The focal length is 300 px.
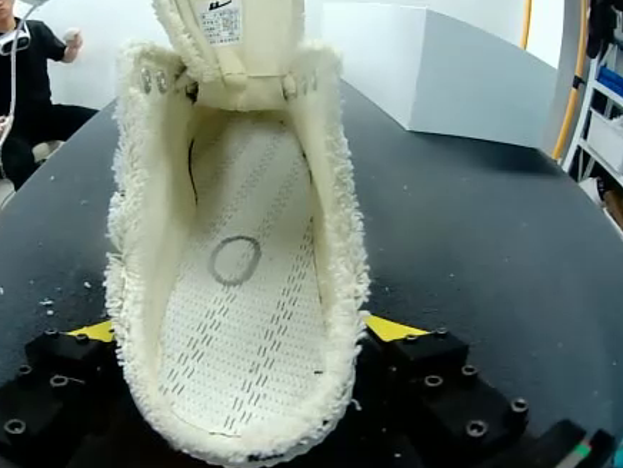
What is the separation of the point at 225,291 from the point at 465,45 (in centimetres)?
33.6

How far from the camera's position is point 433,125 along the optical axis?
31.5cm

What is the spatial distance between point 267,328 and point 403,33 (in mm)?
343

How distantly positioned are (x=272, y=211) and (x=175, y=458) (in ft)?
0.411

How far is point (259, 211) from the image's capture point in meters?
0.157

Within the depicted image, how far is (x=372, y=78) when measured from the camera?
0.390 meters

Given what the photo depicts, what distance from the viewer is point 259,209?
0.159 meters

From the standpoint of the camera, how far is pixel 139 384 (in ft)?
0.213

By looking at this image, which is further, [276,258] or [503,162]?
[503,162]

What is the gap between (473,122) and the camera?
0.321 metres

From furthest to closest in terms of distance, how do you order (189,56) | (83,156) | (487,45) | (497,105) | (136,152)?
(497,105) → (487,45) → (83,156) → (189,56) → (136,152)

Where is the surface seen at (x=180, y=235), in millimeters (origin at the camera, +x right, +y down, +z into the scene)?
(-59, 1, 127)

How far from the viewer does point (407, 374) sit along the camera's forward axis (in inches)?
2.89

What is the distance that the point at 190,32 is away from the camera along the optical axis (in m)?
0.115

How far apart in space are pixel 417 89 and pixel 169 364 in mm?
326

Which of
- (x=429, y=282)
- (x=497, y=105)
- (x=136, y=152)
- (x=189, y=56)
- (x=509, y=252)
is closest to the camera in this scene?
(x=136, y=152)

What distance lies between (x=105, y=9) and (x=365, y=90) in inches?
52.31

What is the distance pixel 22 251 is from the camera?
120mm

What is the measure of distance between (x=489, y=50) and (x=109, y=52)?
1500 mm

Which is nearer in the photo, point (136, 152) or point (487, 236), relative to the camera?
point (136, 152)

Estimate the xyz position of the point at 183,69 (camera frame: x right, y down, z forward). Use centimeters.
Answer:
(-6.4, -8.5, 12.9)

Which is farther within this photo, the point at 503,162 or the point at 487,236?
the point at 503,162

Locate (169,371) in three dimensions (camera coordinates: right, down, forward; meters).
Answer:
(-0.045, 0.047, 0.086)
